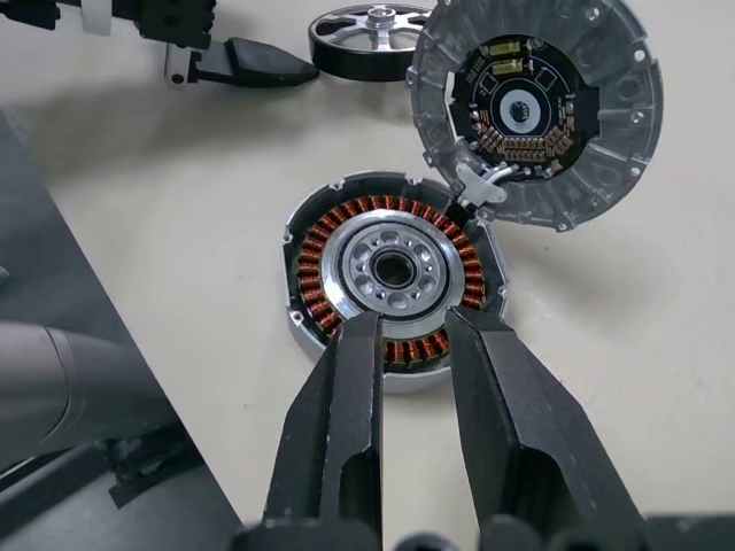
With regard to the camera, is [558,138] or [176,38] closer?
[558,138]

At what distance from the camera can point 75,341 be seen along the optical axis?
0.384 metres

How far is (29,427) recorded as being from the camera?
337 millimetres

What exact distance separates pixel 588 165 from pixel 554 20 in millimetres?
46

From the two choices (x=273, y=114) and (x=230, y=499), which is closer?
(x=230, y=499)

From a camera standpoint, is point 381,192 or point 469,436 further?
point 381,192

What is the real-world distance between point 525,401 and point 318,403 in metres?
0.031

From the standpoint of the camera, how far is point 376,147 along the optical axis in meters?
0.240

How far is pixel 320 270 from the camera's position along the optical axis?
180 mm

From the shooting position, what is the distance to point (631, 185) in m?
0.142

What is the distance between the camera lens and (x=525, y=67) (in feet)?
0.485

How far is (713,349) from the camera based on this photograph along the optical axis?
0.662 feet

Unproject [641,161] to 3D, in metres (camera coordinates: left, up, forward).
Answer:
(-0.083, 0.034, 0.136)

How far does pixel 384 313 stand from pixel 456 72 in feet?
0.301

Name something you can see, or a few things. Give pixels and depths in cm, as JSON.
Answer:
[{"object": "motor housing", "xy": [393, 270], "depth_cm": 18.5}, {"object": "lid", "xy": [539, 108], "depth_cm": 15.2}]

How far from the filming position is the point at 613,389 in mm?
189

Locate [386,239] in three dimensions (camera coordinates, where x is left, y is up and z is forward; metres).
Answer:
(-0.009, 0.015, 0.191)

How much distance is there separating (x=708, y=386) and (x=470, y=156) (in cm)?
14.1
